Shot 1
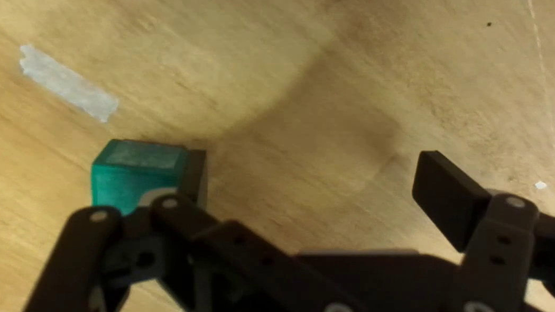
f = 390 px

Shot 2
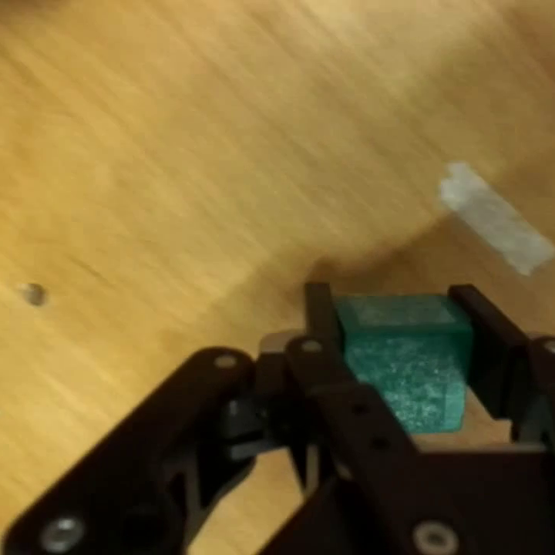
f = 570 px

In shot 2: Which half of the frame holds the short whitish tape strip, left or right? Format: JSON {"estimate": "right"}
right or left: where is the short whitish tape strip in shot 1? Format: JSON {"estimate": "left"}
